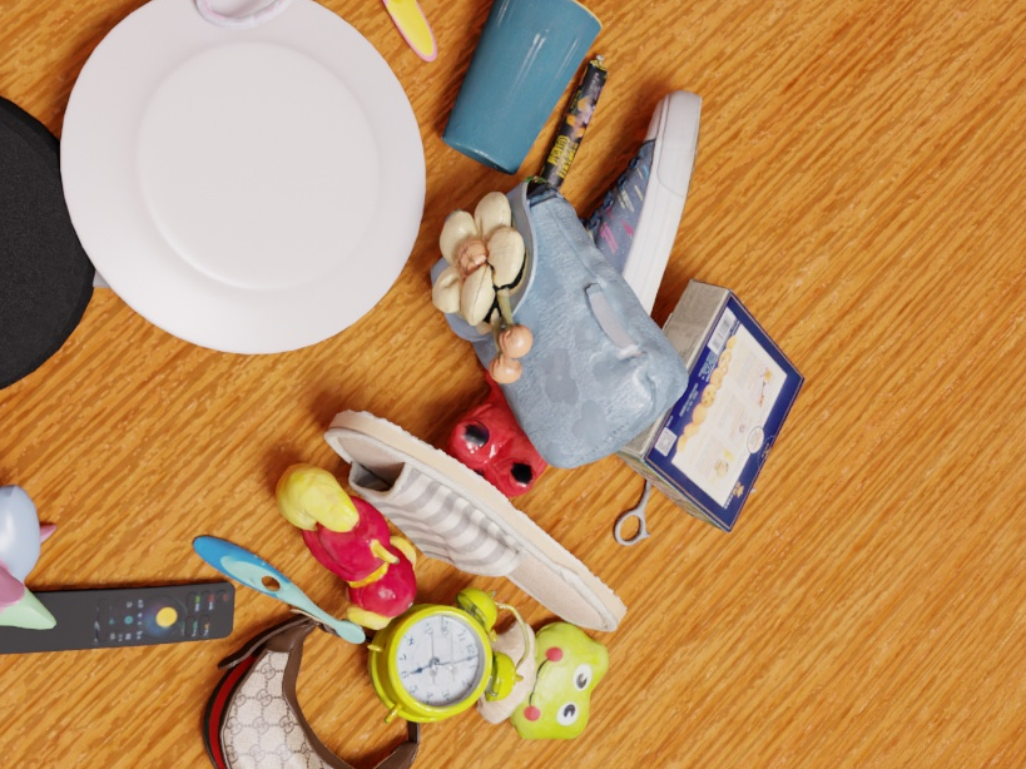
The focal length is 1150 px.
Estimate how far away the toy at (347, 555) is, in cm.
78.2
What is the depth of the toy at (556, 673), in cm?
87.4
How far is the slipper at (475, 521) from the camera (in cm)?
81.0
